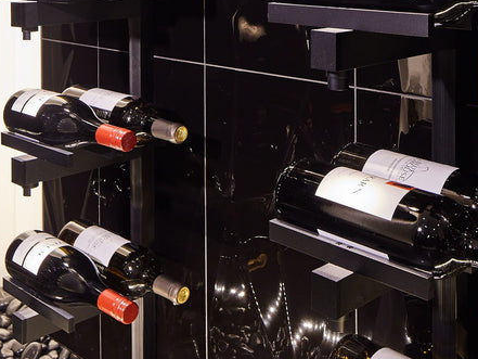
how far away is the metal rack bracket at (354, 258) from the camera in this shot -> 108.7 centimeters
